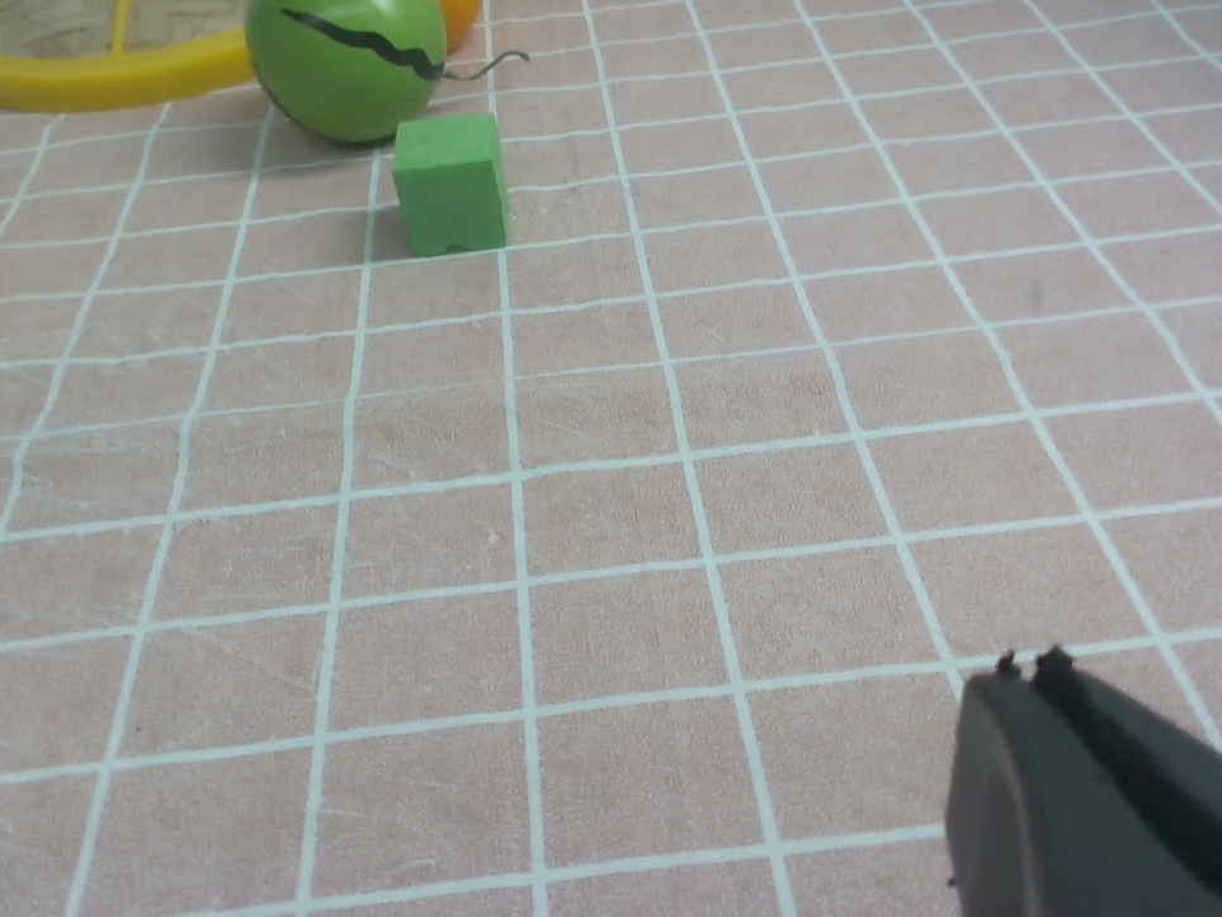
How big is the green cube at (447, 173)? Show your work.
True span ≈ 4.6 cm
Edges: (441, 118), (457, 251)
Span in the image = √((457 - 441)² + (251 - 118)²) = 134 px
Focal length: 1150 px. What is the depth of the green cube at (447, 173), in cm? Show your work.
Distance = focal length × true span / span in the image = 1150 × 4.6 / 134 = 39.5 cm
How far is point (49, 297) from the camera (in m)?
0.409
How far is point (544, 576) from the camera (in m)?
0.296
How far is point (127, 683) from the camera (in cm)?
28.3
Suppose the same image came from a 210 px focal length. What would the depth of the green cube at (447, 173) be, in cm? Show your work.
Distance = focal length × true span / span in the image = 210 × 4.6 / 134 = 7.2 cm
